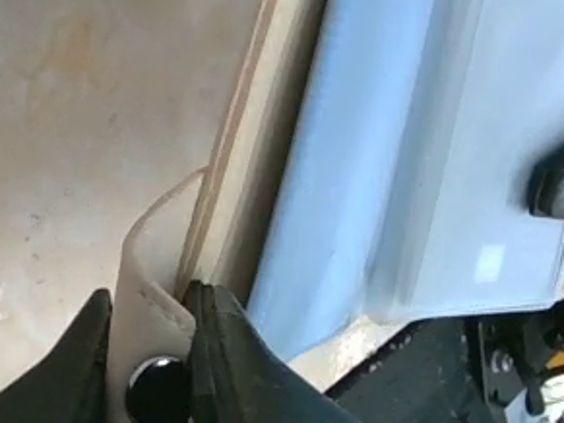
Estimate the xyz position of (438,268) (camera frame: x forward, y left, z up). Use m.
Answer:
(0.215, -0.038, -0.014)

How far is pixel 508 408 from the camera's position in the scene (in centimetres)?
51.0

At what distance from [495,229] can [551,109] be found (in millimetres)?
33

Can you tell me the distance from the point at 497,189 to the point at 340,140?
0.061 meters

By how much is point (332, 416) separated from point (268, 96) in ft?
0.264

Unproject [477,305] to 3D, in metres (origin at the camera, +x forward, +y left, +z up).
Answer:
(0.230, -0.050, -0.025)

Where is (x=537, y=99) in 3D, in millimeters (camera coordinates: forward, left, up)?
(217, -62, 28)

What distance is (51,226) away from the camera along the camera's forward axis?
0.833ft

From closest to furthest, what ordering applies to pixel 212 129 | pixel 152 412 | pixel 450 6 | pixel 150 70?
pixel 152 412, pixel 450 6, pixel 150 70, pixel 212 129

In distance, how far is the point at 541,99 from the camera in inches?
8.57

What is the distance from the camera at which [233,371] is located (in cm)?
10.8

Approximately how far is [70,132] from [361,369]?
202 millimetres

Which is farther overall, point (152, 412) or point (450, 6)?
point (450, 6)

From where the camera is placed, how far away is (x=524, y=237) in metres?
0.231

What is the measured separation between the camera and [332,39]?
16.5 centimetres

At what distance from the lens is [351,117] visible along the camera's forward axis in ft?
0.577

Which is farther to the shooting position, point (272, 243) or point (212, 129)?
point (212, 129)

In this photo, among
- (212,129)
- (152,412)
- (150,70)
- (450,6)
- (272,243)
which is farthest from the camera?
(212,129)

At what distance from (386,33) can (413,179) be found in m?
0.039

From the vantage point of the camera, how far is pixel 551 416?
0.552 meters

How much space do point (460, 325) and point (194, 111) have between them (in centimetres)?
22.8

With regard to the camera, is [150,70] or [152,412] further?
[150,70]

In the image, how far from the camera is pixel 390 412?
41.7 centimetres
